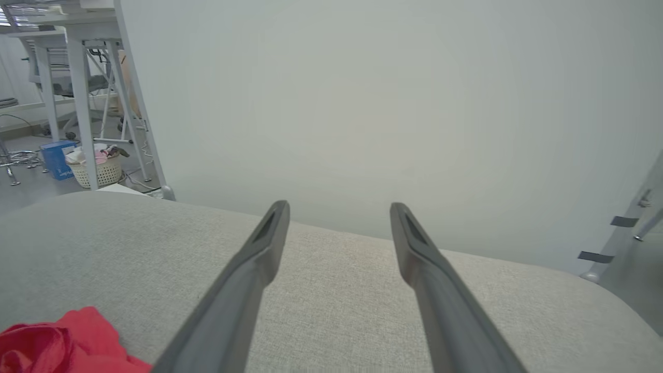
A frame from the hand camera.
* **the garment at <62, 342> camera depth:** 19.4 cm
